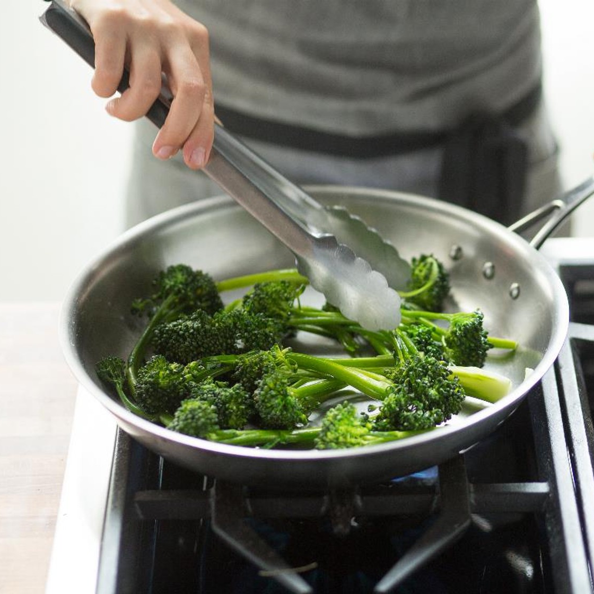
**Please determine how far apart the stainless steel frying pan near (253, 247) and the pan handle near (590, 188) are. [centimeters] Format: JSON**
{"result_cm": 21.4}

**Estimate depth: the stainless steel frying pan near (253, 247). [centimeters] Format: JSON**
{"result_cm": 79.1}

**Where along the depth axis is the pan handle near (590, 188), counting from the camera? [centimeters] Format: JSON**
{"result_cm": 75.5}

